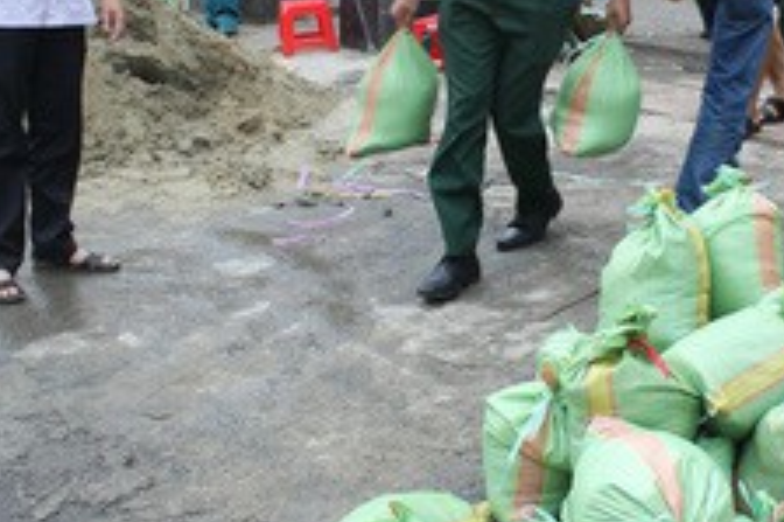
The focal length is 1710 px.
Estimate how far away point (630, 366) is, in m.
3.44
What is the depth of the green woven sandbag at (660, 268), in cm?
401.6
